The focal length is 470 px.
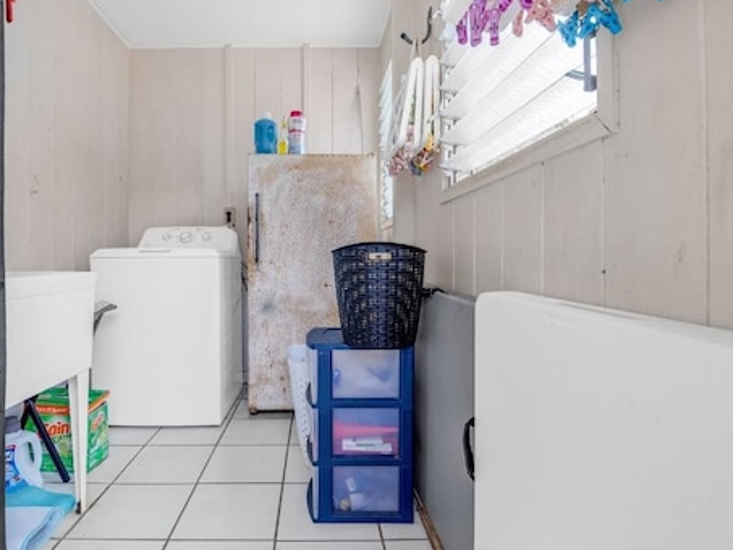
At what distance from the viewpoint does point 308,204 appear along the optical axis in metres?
2.77

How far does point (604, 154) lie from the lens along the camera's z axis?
0.79m

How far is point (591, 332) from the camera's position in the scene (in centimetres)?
60

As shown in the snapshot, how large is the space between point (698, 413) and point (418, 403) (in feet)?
4.26

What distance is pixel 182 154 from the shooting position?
3318 millimetres

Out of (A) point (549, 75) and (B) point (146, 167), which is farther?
(B) point (146, 167)

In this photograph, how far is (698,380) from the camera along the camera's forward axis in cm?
44

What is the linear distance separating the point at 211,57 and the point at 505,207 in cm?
300

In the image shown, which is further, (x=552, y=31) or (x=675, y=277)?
(x=552, y=31)

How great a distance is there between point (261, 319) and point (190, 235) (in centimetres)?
83

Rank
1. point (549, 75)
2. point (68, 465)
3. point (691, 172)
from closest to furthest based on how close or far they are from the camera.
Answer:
point (691, 172) < point (549, 75) < point (68, 465)

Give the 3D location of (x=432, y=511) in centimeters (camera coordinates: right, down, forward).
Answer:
(21, 77, 151)

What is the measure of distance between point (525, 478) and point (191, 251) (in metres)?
2.12

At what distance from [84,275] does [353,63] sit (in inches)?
104

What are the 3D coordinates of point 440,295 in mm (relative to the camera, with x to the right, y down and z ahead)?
(220, 65, 1465)

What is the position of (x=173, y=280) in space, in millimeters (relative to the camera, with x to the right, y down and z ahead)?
(-1045, 32, 2416)

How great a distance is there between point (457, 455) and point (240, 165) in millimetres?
2724

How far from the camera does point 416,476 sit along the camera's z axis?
5.78 ft

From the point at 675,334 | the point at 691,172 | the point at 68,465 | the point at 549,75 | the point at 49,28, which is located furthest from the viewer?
the point at 49,28

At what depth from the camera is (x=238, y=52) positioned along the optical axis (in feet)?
11.1

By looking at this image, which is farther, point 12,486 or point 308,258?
point 308,258

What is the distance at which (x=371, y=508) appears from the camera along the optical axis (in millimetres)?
1613

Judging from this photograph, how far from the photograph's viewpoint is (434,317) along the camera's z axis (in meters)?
1.50
